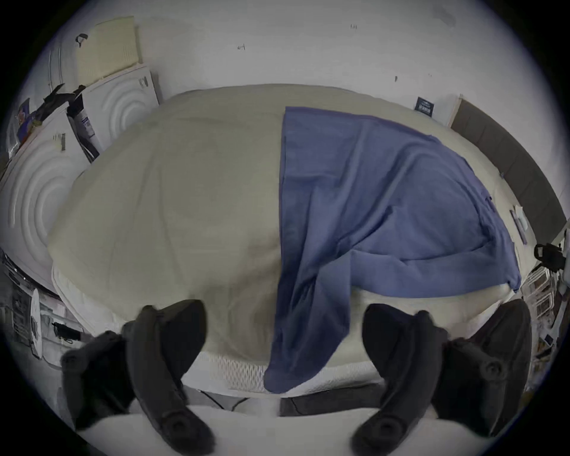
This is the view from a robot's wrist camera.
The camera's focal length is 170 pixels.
Verify: point [294, 82] has smaller depth from the camera than point [269, 218]. True or false?
Answer:
False
Verify: point [262, 211] has smaller depth from the camera than point [410, 189]. True or false?
Answer:
True
Verify: point [237, 94] has smaller depth from the camera than point [164, 177]. True or false?
Answer:
False
How far does the camera sit from point [166, 273] in inches? Answer in a sentence.
Answer:
The camera sees point [166, 273] at a depth of 5.4 inches.
